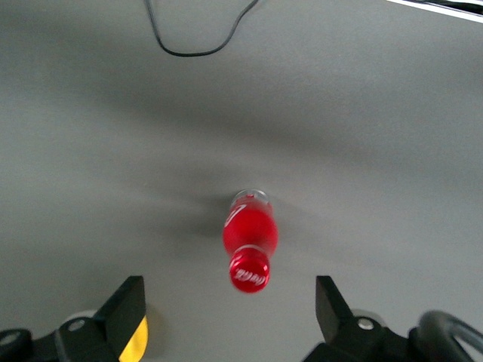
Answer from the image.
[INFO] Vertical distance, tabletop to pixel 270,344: 0.0 in
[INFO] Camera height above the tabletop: 14.3 in
